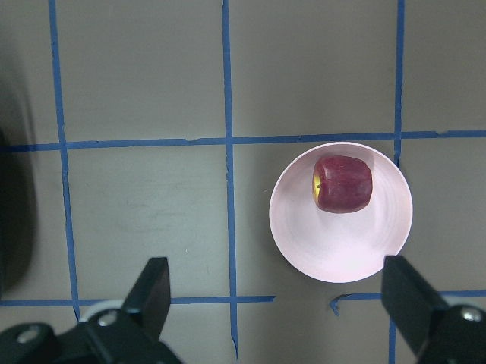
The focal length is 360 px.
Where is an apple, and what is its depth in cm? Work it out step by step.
Pixel: (343, 184)
Opposite edges: (312, 184), (372, 184)
Size in the image = 372 - 312 = 60 px
Physical size ~ 7.5 cm
Depth = focal length * physical size / size in the image = 360 * 7.5 / 60 = 45.0 cm
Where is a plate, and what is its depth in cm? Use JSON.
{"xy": [334, 251], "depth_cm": 51.3}
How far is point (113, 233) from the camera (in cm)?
51.9
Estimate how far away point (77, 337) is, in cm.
9.7
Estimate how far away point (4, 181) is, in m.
0.51
